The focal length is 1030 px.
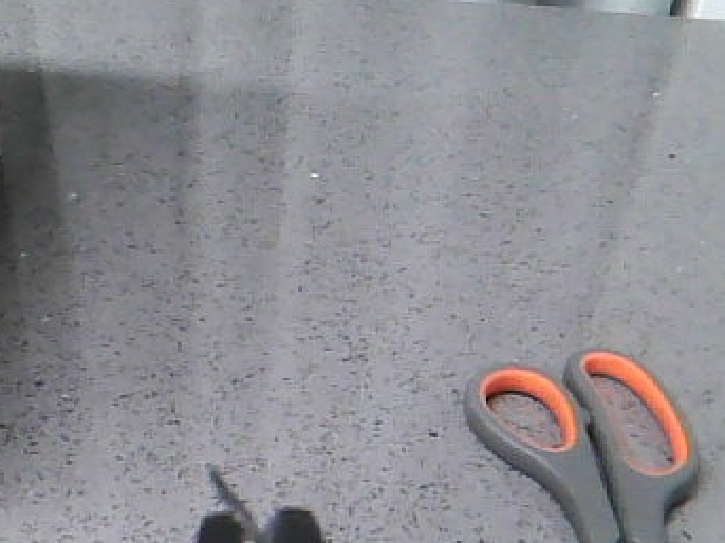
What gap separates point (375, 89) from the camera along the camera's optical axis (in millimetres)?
601

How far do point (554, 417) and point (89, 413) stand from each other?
0.171 m

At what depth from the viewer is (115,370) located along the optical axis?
1.276 ft

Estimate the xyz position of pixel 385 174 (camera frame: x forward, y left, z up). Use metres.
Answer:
(0.527, -0.011, 0.049)

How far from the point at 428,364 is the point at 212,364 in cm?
8.5

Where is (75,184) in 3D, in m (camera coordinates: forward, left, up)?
(0.491, 0.139, 0.042)

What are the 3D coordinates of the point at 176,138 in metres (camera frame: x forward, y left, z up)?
(0.537, 0.097, 0.070)

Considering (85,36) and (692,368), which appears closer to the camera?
(692,368)

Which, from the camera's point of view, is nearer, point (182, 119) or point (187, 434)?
point (187, 434)

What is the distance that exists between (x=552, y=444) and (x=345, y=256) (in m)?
0.133

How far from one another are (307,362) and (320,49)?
28.8cm

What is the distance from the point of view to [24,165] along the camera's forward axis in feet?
1.637

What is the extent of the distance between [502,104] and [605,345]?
0.688 feet

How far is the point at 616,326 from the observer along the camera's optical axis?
1.454ft

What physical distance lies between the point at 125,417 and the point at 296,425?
0.063 m

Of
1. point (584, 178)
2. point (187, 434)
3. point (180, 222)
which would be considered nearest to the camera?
point (187, 434)

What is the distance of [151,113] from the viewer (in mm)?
555

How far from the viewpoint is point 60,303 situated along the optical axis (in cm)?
41.8

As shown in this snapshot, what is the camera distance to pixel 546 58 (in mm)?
654

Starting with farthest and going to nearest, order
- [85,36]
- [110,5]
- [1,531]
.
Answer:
[110,5] → [85,36] → [1,531]

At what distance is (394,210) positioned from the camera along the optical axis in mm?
500

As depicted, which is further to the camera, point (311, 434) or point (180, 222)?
point (180, 222)

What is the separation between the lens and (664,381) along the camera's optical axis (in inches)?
16.43
